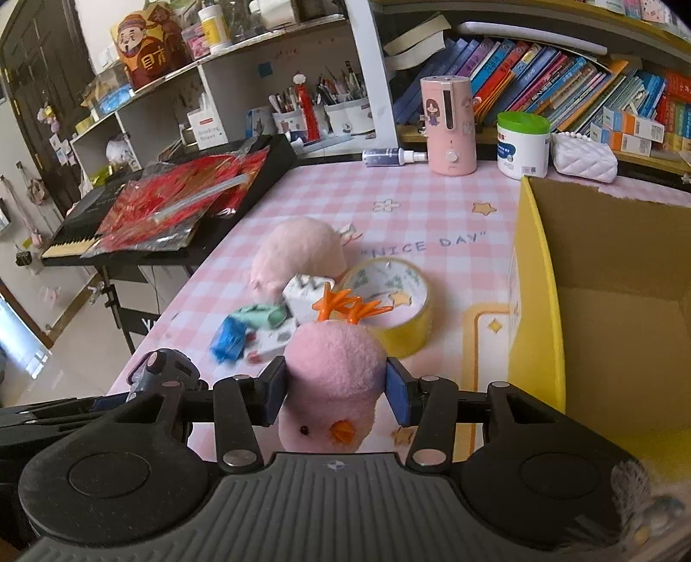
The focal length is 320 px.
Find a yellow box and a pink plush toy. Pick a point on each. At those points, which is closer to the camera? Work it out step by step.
Yellow box: pixel (600, 279), depth ~ 24.6 cm
Pink plush toy: pixel (303, 244), depth ~ 31.2 cm
Compare the depths: 24.6 < 31.2
Answer: yellow box
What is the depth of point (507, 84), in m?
0.47
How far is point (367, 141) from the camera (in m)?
0.69
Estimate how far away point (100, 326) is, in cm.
170.0
